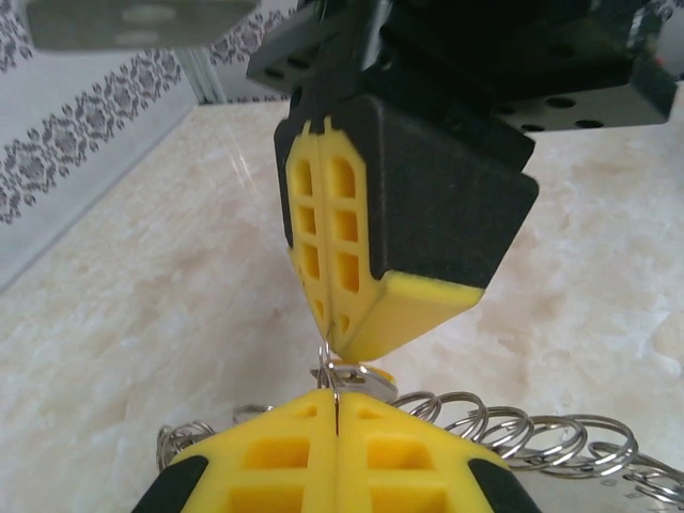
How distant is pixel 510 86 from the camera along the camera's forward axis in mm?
104

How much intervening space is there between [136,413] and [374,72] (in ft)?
1.07

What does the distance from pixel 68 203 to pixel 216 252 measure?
286 millimetres

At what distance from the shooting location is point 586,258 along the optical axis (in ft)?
1.08

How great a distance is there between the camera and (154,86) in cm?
68.7

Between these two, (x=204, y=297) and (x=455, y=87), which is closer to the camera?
(x=455, y=87)

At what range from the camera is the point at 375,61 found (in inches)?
3.44

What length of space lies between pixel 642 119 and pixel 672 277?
10.64 inches

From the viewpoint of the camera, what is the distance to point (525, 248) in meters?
0.35

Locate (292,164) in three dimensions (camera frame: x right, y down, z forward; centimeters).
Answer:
(-1.2, -2.7, 12.0)

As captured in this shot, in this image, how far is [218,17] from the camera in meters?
0.11

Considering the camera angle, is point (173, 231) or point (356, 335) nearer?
point (356, 335)

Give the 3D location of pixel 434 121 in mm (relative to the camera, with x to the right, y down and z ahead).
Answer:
(23, -33, 99)

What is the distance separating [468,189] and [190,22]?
82 mm

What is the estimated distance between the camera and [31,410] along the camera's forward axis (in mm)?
348

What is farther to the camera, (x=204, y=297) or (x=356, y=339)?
(x=204, y=297)

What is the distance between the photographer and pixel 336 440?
6.9cm

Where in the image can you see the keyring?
(534, 440)
